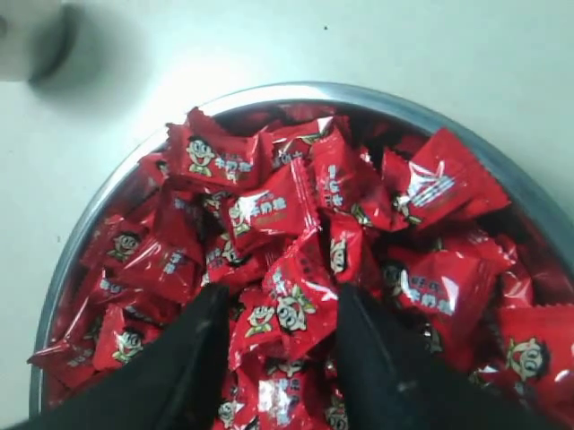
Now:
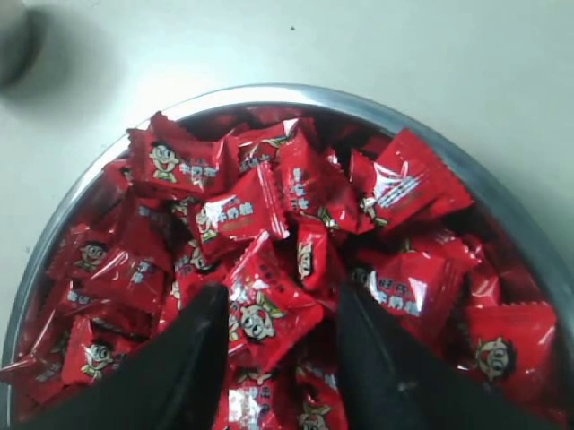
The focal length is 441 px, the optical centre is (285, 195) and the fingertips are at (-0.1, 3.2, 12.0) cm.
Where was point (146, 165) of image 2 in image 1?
[183, 159]
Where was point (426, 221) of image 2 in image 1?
[461, 221]
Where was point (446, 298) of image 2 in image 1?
[479, 298]
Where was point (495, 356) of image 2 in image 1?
[528, 357]
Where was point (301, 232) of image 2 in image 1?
[334, 228]
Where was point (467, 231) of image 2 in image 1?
[501, 232]
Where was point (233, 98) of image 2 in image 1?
[268, 95]
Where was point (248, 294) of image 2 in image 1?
[285, 286]
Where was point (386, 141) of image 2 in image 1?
[422, 141]
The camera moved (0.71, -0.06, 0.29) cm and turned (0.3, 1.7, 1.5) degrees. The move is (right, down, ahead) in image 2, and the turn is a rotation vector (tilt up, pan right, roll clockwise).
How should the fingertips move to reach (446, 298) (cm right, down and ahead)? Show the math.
In image 1: (479, 298)
Lens distortion: small
With the camera's turn undone = (479, 298) rotated by (-0.3, -1.7, -1.5) degrees = (466, 294)
Shift in x = 466 − 446 = 20 px
Pixels from centre = 466 − 285 = 181 px
Depth = (focal length × move right − pixels from centre × move ahead) ÷ shift = (441 × 0.71 − 181 × 0.29) ÷ 20 = (313.11 − 52.49) ÷ 20 = 260.62 ÷ 20 = 13.0 cm
Right of the camera = (x − centre x) × depth ÷ focal length = (446 − 285) × 13.0 ÷ 441 = 4.7 cm
Down from the camera = (y − centre y) × depth ÷ focal length = (298 − 195) × 13.0 ÷ 441 = 3.0 cm
Offset = (right, down, depth) − fingertips = (4.7, 3.0, 13.0) − (-0.1, 3.2, 12.0) = (4.8, -0.2, 1.0) cm
Is that point where the fingertips would close? maybe
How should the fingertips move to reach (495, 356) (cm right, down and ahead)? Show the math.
In image 1: (528, 357)
Lens distortion: small
With the camera's turn undone = (528, 357) rotated by (-0.3, -1.7, -1.5) degrees = (516, 351)
Shift in x = 516 − 495 = 21 px
Pixels from centre = 516 − 285 = 231 px
Depth = (focal length × move right − pixels from centre × move ahead) ÷ shift = (441 × 0.71 − 231 × 0.29) ÷ 21 = (313.11 − 66.99) ÷ 21 = 246.12 ÷ 21 = 11.7 cm
Right of the camera = (x − centre x) × depth ÷ focal length = (495 − 285) × 11.7 ÷ 441 = 5.6 cm
Down from the camera = (y − centre y) × depth ÷ focal length = (356 − 195) × 11.7 ÷ 441 = 4.3 cm
Offset = (right, down, depth) − fingertips = (5.6, 4.3, 11.7) − (-0.1, 3.2, 12.0) = (5.7, 1.1, -0.3) cm
Is that point where the fingertips would close? no
